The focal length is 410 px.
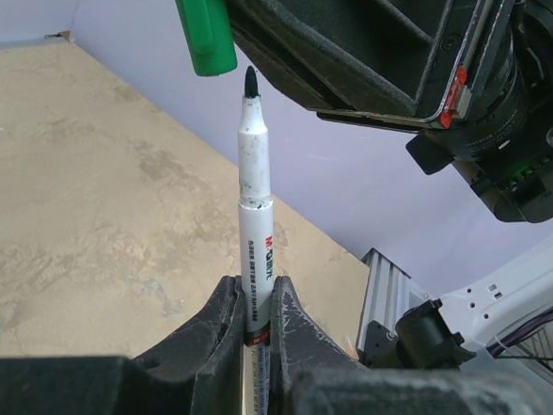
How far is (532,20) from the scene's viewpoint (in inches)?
7.28

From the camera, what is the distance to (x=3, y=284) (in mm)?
381

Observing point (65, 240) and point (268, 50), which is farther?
point (65, 240)

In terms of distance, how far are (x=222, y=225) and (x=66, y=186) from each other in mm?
219

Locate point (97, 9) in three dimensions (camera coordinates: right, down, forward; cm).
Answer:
(-33.4, -36.7, 76.2)

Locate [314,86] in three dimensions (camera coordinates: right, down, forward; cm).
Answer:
(1.3, -4.1, 13.6)

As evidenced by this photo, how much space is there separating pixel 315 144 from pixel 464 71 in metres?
0.615

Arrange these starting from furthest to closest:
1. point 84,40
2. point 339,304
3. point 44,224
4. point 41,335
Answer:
point 84,40, point 339,304, point 44,224, point 41,335

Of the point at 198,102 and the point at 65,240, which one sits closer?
the point at 65,240

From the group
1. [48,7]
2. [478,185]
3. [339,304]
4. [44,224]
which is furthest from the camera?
[48,7]

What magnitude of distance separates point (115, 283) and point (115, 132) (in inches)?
11.31

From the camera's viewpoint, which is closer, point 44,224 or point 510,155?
point 510,155

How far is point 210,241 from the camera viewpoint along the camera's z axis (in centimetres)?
58.0

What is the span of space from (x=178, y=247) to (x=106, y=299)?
0.128 metres

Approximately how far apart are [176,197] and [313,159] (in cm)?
27.4

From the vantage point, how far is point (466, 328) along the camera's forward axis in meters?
0.454

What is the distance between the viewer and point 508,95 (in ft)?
0.626

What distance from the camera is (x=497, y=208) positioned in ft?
0.826

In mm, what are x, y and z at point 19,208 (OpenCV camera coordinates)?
(-285, 1, 449)

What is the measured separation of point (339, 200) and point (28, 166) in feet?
1.683

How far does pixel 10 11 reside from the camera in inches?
25.66

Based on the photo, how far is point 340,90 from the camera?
0.127 metres

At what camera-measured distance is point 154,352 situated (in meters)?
0.078
